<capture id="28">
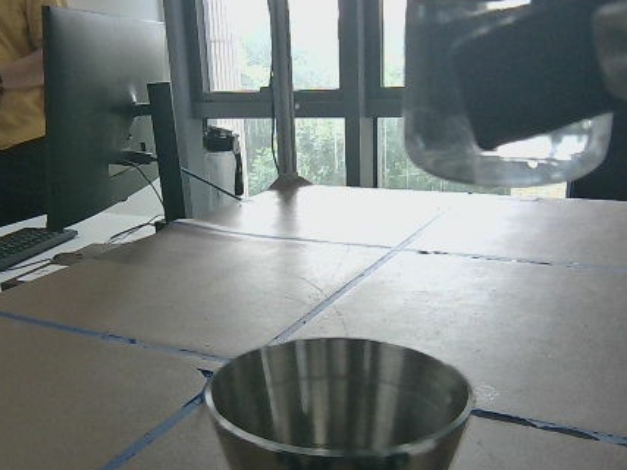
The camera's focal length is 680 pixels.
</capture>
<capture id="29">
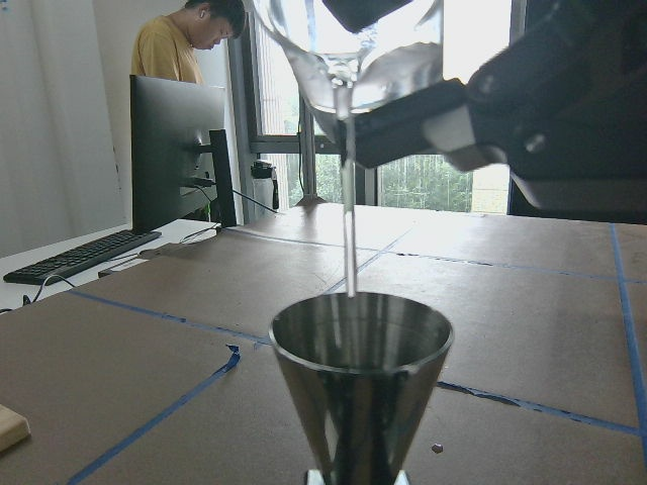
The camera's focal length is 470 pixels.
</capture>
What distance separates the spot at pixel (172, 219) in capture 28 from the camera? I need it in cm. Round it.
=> 125 centimetres.
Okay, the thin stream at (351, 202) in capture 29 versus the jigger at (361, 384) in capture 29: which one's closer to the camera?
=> The jigger.
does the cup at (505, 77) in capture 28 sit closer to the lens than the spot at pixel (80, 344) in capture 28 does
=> Yes.
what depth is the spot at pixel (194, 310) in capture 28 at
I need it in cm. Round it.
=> 76 centimetres.
